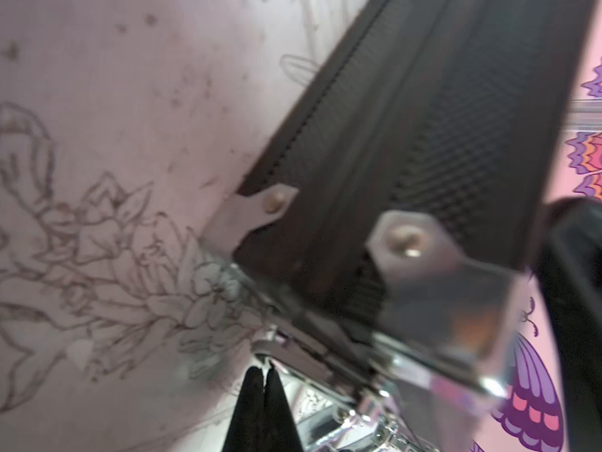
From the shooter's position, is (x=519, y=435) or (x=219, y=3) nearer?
(x=219, y=3)

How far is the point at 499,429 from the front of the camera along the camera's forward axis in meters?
0.45

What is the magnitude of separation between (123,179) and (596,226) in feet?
0.35

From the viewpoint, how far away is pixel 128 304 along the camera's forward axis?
6.1 cm

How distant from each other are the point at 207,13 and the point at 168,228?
0.152ft

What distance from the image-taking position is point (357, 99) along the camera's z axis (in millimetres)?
84

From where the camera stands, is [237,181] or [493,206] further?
[237,181]

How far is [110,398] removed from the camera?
0.06 meters

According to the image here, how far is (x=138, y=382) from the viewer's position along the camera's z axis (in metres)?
0.07

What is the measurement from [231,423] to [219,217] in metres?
0.05

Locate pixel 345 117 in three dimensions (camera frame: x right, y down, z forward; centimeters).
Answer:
(1.2, -2.9, 8.2)

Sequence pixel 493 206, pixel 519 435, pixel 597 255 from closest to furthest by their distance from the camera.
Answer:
pixel 493 206 → pixel 597 255 → pixel 519 435

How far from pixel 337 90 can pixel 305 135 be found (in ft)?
0.06

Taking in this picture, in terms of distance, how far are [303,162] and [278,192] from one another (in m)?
0.01

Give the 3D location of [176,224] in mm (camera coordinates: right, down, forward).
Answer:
(-30, 0, 66)

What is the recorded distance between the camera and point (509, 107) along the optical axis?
67 mm

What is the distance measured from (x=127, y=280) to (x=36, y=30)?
0.147 ft

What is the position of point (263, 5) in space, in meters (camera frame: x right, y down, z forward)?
(-0.010, -0.054, 0.073)

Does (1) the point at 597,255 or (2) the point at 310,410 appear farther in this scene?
(2) the point at 310,410

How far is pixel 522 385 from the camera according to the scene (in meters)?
0.46

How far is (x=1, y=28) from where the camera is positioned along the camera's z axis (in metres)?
0.04

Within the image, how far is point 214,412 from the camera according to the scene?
92 millimetres

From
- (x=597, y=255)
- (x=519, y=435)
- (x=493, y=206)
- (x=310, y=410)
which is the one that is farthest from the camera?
(x=519, y=435)
